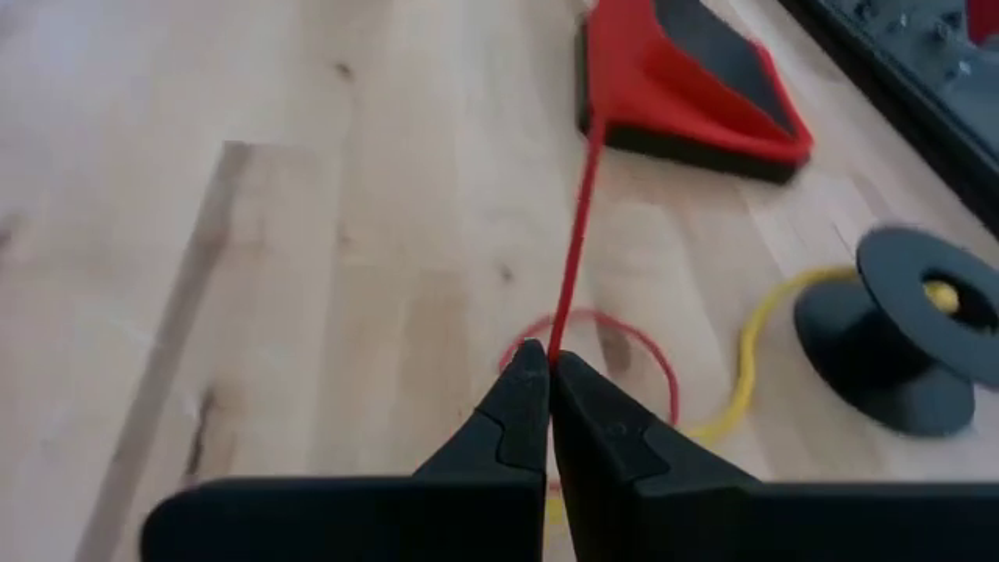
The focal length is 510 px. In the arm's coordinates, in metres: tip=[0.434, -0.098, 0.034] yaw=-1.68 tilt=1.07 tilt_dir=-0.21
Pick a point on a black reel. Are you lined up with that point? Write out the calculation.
Black reel: pixel (898, 334)
Where the gripper would land if it went straight down: (513, 445)
Offset right in the picture ~ 0.113 m
Offset up in the picture ~ 0.030 m
Picture right, in the arm's axes = (cos(yaw), sin(yaw)) = (cos(-1.68), sin(-1.68)) = (-0.109, -0.994)
Picture up, in the arm's axes = (-sin(yaw), cos(yaw)) = (0.994, -0.109)
Move = offset right * picture right + offset up * picture up = 0.113 * (-0.109, -0.994) + 0.030 * (0.994, -0.109) = (0.018, -0.116) m
New position = tip + move = (0.434, -0.098) + (0.018, -0.116) = (0.452, -0.214) m
Length of the move = sqrt(0.018**2 + (-0.116)**2) = 0.117 m
Lined up (within 0.02 m)? 0.117 >= 0.02, so no
